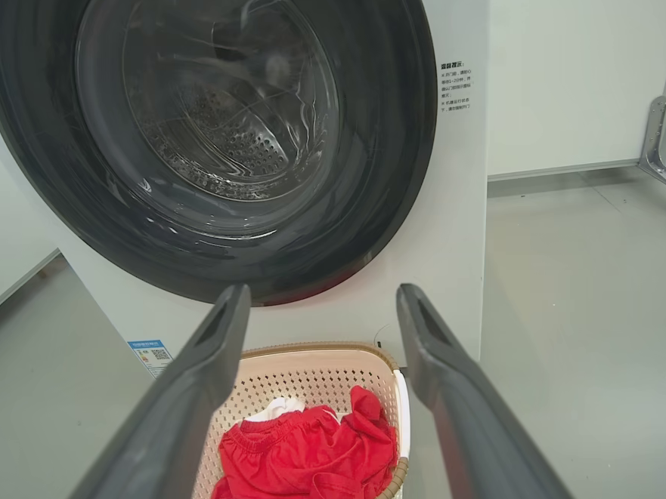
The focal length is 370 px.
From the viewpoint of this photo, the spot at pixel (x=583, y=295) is 715 millimeters away.
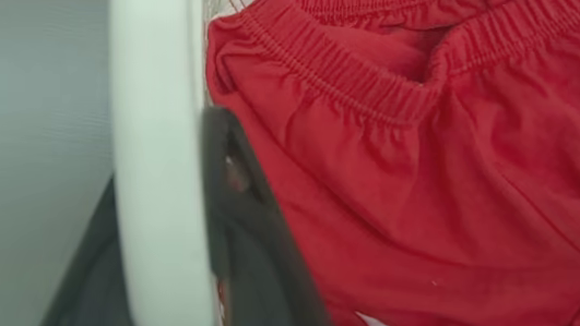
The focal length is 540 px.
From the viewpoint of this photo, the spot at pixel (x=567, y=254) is 196 millimeters away.
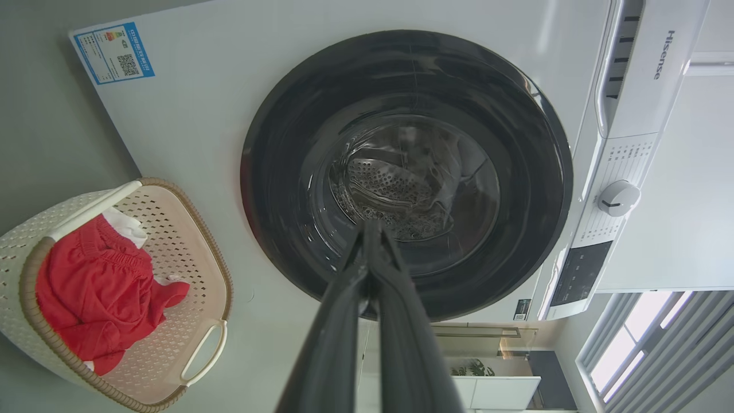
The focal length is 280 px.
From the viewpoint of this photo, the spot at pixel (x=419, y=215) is 511 millimeters away.
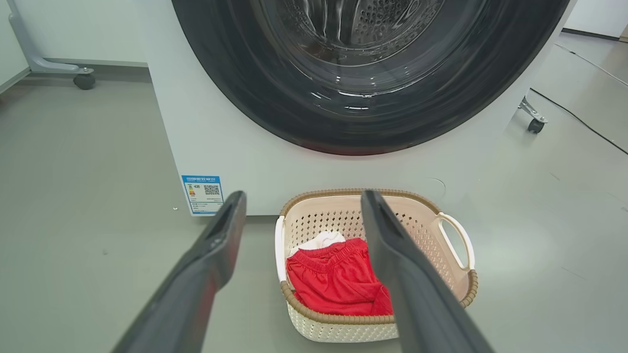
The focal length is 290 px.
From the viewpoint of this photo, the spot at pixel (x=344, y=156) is 533 millimeters away.
